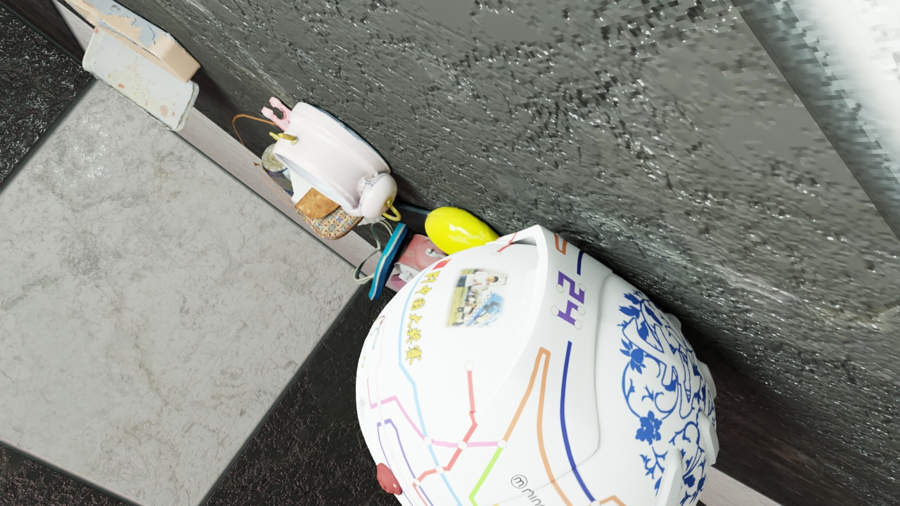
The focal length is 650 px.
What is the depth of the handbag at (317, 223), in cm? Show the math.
Opposite edges: (238, 113), (346, 234)
Actual size ≈ 19.1 cm
Apparent size = √((346 - 238)² + (234 - 113)²) = 162 px
Depth = focal length × actual size / apparent size = 650 × 19.1 / 162 = 76.6 cm
